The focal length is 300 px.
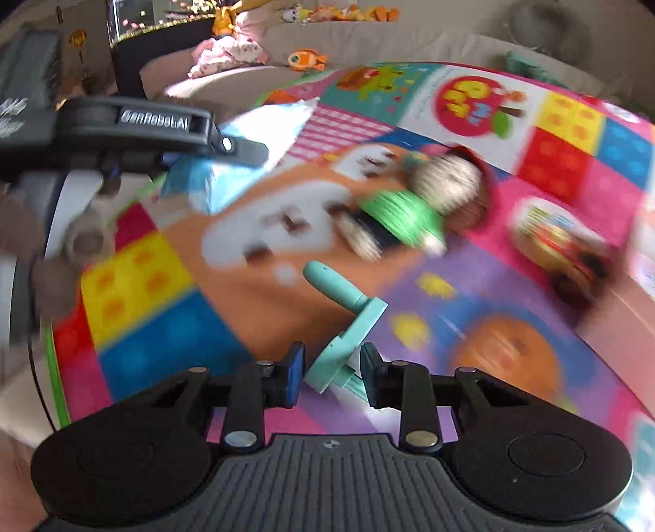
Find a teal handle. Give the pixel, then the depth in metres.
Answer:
[355, 333], 0.136 metres

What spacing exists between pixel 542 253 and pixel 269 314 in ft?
0.748

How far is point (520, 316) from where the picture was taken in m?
0.189

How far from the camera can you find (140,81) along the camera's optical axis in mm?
1487

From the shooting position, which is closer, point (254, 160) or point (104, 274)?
point (254, 160)

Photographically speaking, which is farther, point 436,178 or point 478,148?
point 478,148

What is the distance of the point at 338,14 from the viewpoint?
1.182 m

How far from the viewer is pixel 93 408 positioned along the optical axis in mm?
140

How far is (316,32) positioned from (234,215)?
4.877ft

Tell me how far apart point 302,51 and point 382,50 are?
1.390 ft

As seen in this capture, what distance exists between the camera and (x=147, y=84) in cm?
148.3

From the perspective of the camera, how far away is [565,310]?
19.0 centimetres

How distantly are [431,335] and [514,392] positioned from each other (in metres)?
0.113

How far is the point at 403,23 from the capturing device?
0.935 metres

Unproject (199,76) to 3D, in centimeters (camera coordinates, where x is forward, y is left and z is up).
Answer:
(140.3, 73.6, 109.6)

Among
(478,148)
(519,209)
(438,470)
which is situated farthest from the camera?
(478,148)

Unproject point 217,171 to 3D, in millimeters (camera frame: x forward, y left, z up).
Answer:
(168, 65, 56)

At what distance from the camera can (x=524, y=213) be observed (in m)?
0.283
